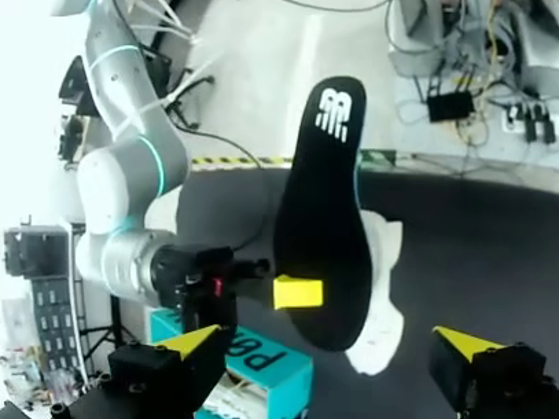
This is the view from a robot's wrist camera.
Tell me if the point at (337, 271) is nearer to the camera than 50 cm. (Y/N)
Y
Tell me if the point at (416, 197) is nearer to the camera than 30 cm. (Y/N)
N
Tell me if the point at (267, 177) is nearer to the camera than 30 cm. (Y/N)
N
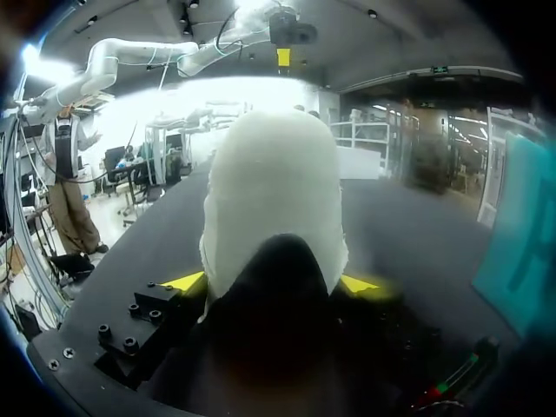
Tell me if the point at (142, 154) is nearer to the camera than 300 cm. (Y/N)
Y
Tell me if the point at (195, 180) is nearer to the camera than 120 cm. (Y/N)
Y
Tell me if the point at (241, 200) is nearer to the camera than 6 cm. (Y/N)
N
